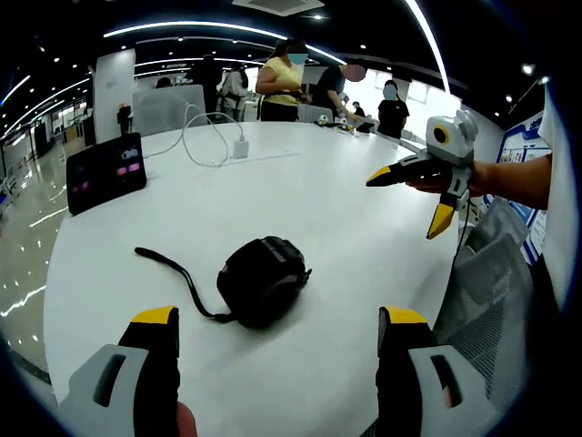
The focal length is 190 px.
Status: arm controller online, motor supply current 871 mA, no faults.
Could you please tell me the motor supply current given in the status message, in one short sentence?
The motor supply current is 871 mA.
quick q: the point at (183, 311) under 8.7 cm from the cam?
no
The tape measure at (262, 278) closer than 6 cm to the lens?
no
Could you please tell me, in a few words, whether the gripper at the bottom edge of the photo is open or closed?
It is open.
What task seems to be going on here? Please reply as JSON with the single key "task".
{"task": "using hand-held grippers to handle an object on a table"}
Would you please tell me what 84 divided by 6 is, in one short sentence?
84 divided by 6 is 14.
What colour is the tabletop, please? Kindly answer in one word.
White
